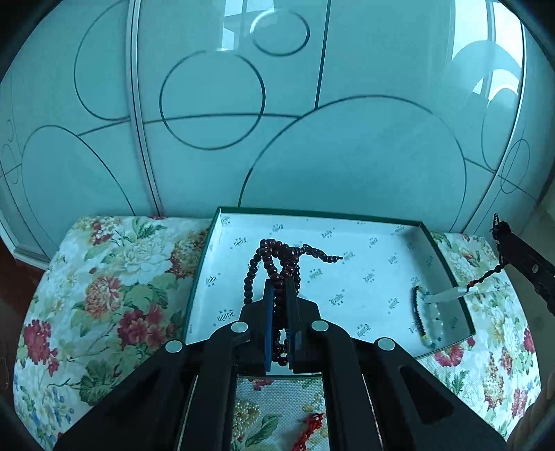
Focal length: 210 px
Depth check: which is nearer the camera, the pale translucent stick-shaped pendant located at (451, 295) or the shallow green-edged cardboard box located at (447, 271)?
The nearer one is the pale translucent stick-shaped pendant.
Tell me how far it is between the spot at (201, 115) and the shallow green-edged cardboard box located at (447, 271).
roughly 41.6 centimeters
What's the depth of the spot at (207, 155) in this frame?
The camera is 29.1 centimeters from the spot at (207, 155).
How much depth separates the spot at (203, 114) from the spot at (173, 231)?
That's about 4.7 centimeters.
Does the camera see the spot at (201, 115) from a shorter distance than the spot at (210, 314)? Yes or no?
No.
